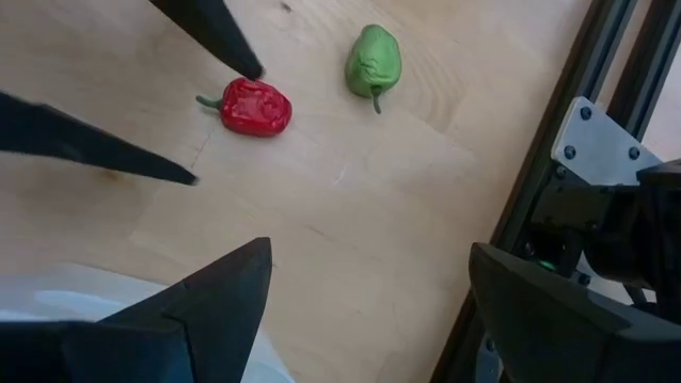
distance from camera to the spot at pixel (379, 205), in mm?

221 mm

Between the spot at pixel (659, 101) and the spot at pixel (560, 249), which is further from where the shot was taken?

The spot at pixel (659, 101)

What's the length of the vector from the spot at pixel (590, 128) to the spot at pixel (659, 101), in mm?

106 mm

Give me the depth of the spot at pixel (590, 128). Use mm.

243 mm

Going by depth from the camera, is the spot at pixel (214, 73) the nearer one relative to the spot at pixel (27, 124)? True or false?

False

What is the depth value of the spot at pixel (167, 285), in mm?

184 mm

How far is it from the spot at pixel (167, 285) over to the spot at pixel (560, 249), in mm?

230 mm

